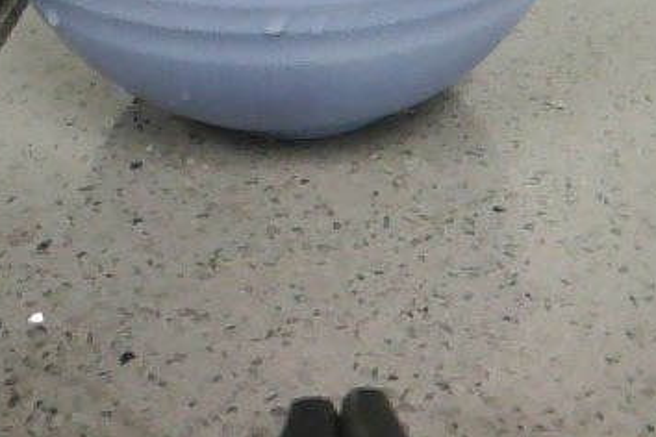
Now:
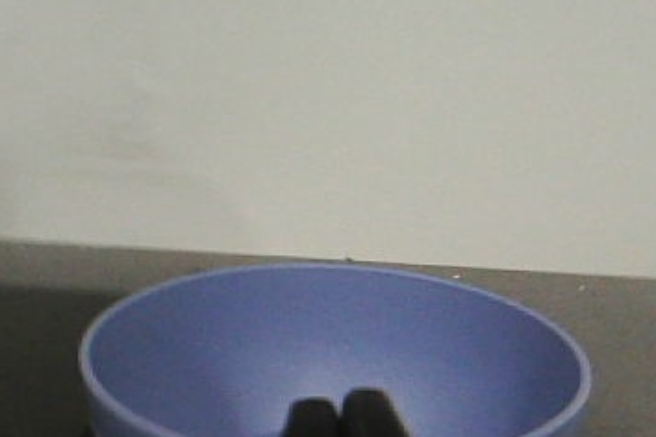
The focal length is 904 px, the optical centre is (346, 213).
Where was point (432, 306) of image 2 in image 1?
out of view
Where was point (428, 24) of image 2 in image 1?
out of view
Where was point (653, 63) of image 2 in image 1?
out of view
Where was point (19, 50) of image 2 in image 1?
out of view
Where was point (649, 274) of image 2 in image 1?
out of view
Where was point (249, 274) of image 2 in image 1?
out of view
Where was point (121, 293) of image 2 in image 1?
out of view
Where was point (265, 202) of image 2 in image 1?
out of view
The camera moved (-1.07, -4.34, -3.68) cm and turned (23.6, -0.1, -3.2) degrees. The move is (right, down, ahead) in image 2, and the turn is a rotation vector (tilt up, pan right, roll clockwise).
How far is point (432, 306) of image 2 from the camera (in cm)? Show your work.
Match in image 1: out of view, so can't triangulate
Depth: about 33.1 cm
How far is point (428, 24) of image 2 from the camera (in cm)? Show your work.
Match in image 1: out of view, so can't triangulate
Depth: about 57.0 cm
